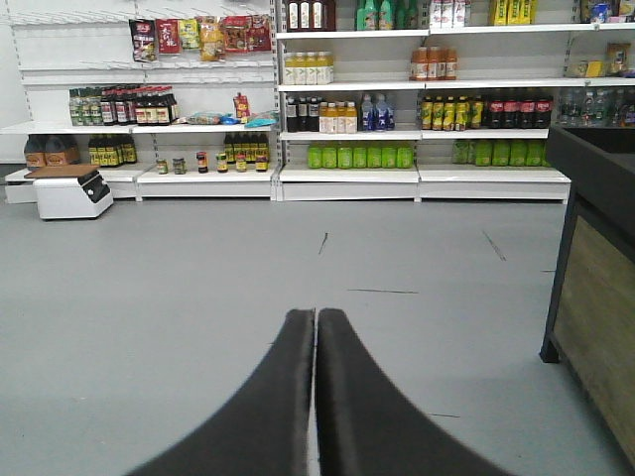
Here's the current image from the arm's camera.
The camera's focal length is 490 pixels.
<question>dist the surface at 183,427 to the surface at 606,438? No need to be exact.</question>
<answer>About 1.1 metres apart.</answer>
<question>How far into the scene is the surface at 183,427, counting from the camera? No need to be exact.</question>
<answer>Somewhere near 1.4 metres.</answer>
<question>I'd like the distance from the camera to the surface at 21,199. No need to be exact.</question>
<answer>Its depth is about 3.3 metres.</answer>
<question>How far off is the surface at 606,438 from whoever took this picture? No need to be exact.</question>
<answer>The depth is 1.3 metres.</answer>
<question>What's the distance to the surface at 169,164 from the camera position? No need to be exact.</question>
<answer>The camera is 3.5 metres from the surface at 169,164.</answer>
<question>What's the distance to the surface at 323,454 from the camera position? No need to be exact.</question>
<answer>Its depth is about 0.1 metres.</answer>
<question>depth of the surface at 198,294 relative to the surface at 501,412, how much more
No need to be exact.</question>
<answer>0.6 metres farther.</answer>
